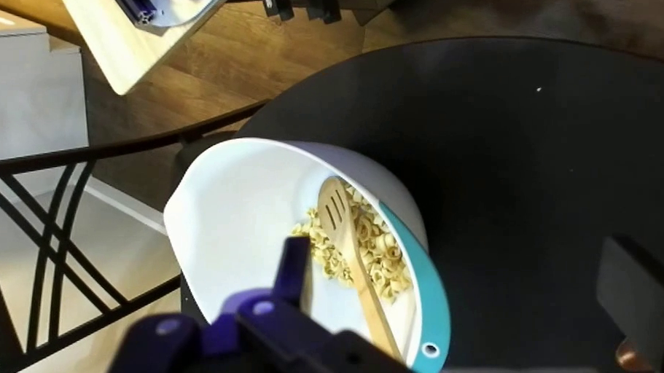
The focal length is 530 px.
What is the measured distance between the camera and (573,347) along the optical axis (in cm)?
54.5

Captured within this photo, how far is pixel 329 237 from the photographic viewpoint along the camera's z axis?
636 millimetres

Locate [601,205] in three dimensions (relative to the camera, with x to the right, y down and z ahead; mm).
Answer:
(252, 18, 487)

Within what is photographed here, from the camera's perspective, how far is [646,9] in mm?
1077

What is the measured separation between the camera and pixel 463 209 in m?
0.568

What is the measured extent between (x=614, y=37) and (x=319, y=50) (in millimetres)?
763

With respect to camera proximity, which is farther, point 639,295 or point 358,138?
point 358,138

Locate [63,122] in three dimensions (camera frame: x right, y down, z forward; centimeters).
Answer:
(-104.7, -25.1, 217.2)

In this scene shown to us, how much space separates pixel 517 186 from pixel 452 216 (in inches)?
3.21

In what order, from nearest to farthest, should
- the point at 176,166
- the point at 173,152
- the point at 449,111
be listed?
the point at 449,111 < the point at 176,166 < the point at 173,152

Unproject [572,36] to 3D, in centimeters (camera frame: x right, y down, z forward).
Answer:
(53.1, -33.2, 116.8)

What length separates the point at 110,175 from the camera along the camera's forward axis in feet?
7.556

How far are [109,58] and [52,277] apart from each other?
67.3 cm

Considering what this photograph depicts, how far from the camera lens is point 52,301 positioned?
4.002 ft

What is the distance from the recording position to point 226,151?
0.522 meters

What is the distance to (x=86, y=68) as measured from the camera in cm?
215.3

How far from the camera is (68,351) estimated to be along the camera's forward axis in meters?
1.500

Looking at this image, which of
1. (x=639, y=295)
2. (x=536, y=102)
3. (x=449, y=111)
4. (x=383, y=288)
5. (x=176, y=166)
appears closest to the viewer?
(x=639, y=295)

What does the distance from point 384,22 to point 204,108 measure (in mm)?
755

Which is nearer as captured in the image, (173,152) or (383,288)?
(383,288)

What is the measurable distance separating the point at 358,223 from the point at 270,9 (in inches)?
9.87

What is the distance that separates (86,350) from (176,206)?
1.145m

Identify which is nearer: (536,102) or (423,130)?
(536,102)
